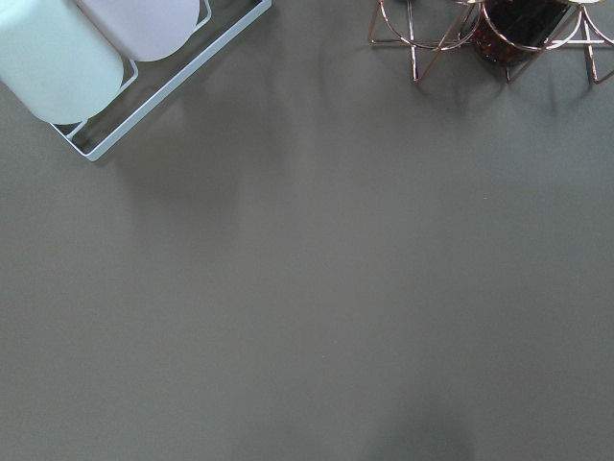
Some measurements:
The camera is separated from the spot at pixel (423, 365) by 37.9 centimeters.
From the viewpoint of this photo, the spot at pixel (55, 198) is 38.9 centimeters away.
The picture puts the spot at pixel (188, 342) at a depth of 37.4 centimeters.
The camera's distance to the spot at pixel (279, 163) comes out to 40.3 centimeters.
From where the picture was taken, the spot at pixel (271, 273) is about 38.7 centimeters away.
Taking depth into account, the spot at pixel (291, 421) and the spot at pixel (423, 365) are 12.0 centimeters apart.
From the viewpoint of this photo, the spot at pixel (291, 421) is 36.8 centimeters away.
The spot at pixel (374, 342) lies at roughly 38.1 centimeters from the camera.
